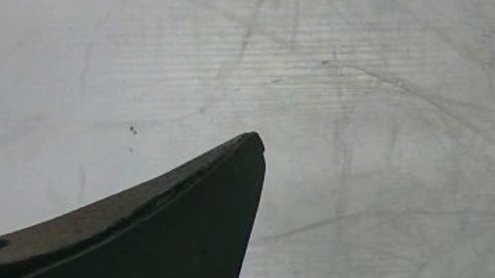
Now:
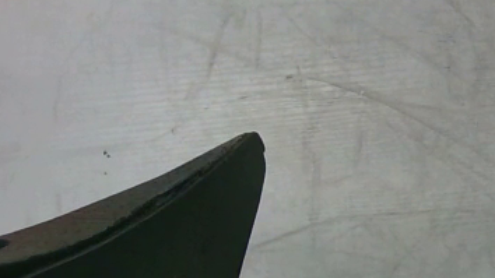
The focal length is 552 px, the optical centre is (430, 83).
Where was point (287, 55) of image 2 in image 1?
[324, 39]
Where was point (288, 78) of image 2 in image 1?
[324, 64]
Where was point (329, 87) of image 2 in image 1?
[365, 76]
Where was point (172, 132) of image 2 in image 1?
[201, 111]
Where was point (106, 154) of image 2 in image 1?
[133, 130]
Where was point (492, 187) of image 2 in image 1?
out of view
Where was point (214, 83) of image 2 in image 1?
[247, 63]
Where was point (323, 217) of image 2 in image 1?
[351, 210]
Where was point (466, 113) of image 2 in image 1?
out of view
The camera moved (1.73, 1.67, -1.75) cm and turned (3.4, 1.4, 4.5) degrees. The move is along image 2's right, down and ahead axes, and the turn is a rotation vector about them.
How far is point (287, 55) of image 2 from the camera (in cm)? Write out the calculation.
Match in image 1: (324, 39)
Lens distortion: small
Corrected for the turn = (324, 39) rotated by (-3.4, -1.4, -4.5) degrees = (308, 81)
Shift in y = 81 − 55 = 26 px
Pixels from centre = 81 − 83 = -2 px
Depth = (focal length × move down − pixels from centre × move ahead) ÷ shift = (552 × 1.67 − (-2) × (-1.75)) ÷ 26 = (921.84 − 3.5) ÷ 26 = 918.34 ÷ 26 = 35.3 cm
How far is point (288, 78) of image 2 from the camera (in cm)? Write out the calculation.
Match in image 1: (324, 64)
Lens distortion: small
Corrected for the turn = (324, 64) rotated by (-3.4, -1.4, -4.5) degrees = (310, 106)
Shift in y = 106 − 78 = 28 px
Pixels from centre = 106 − 83 = 23 px
Depth = (focal length × move down − pixels from centre × move ahead) ÷ shift = (552 × 1.67 − 23 × (-1.75)) ÷ 28 = (921.84 − (-40.25)) ÷ 28 = 962.09 ÷ 28 = 34.4 cm
